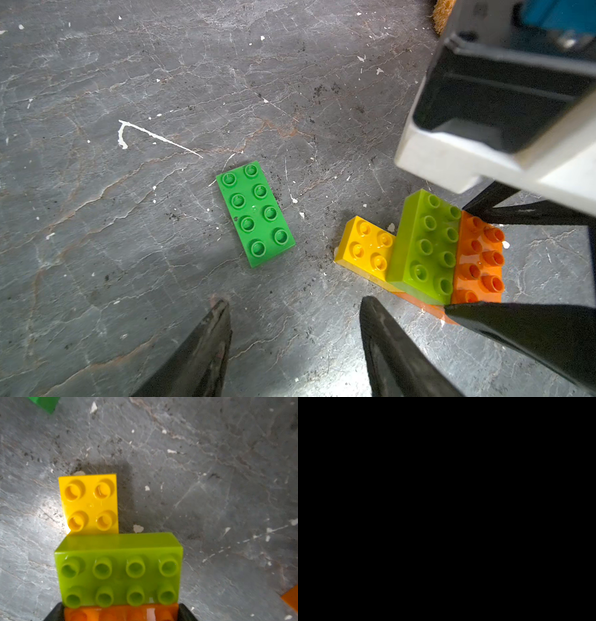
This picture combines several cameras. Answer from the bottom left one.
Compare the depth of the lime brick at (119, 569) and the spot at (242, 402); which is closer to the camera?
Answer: lime brick at (119, 569)
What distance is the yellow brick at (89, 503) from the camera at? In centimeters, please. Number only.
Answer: 8.5
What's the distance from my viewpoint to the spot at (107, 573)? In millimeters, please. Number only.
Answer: 74
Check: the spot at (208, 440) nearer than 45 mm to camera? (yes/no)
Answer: no
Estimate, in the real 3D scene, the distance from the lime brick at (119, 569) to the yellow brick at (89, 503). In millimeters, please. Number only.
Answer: 37
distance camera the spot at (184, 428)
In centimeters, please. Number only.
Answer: 10.5
